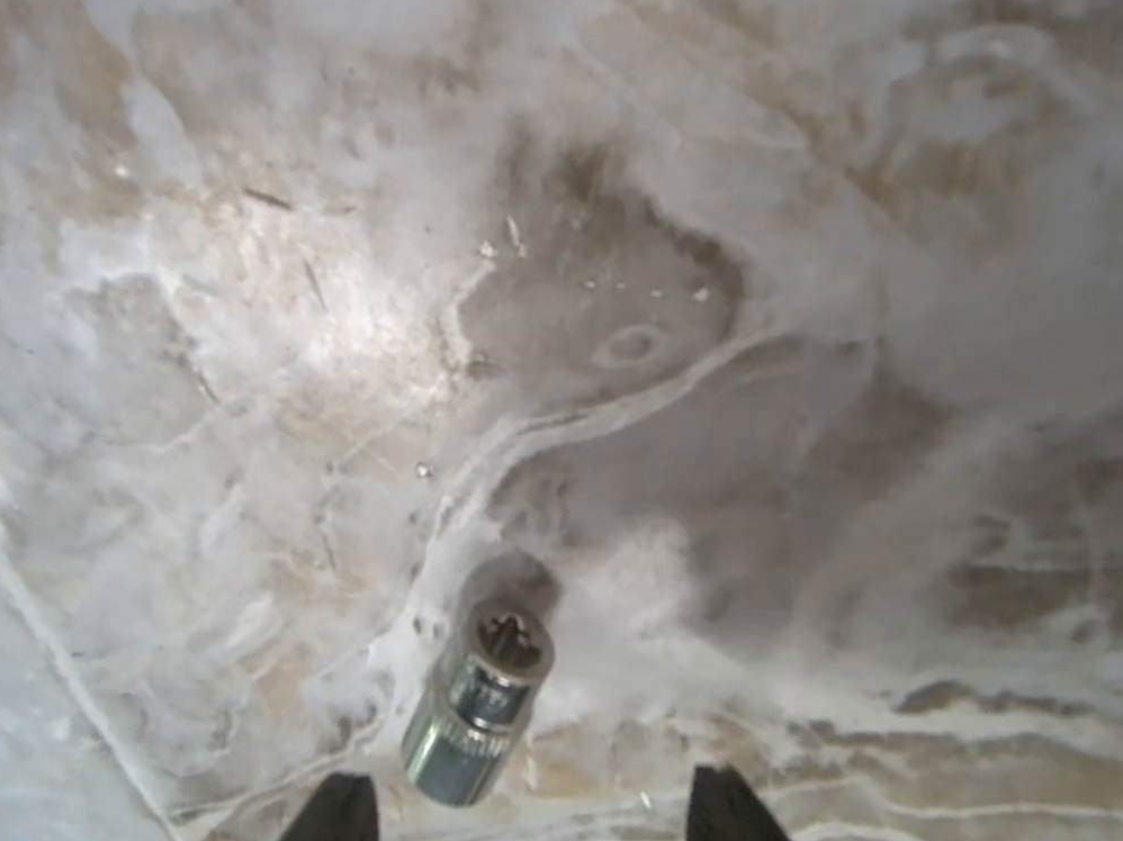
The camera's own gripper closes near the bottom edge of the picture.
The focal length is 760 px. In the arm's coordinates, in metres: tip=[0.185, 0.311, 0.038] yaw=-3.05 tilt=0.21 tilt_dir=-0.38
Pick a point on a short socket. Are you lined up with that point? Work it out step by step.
Short socket: pixel (495, 661)
Spot straight below the gripper: (569, 669)
Offset right in the image ≈ -0.009 m
Offset up in the image ≈ 0.009 m
Image right, in the arm's axes = (cos(yaw), sin(yaw)) = (cos(-3.05), sin(-3.05)) = (-0.996, -0.091)
Image up, in the arm's axes = (-sin(yaw), cos(yaw)) = (0.091, -0.996)
Move = offset right · image right + offset up · image up = -0.009 · (-0.996, -0.091) + 0.009 · (0.091, -0.996) = (0.010, -0.008) m
New position = tip + move = (0.185, 0.311) + (0.010, -0.008) = (0.195, 0.303) m
Distance to move = √(0.010² + (-0.008)²) = 0.013 m
Lined up (within 0.02 m)? 0.013 < 0.02, so yes
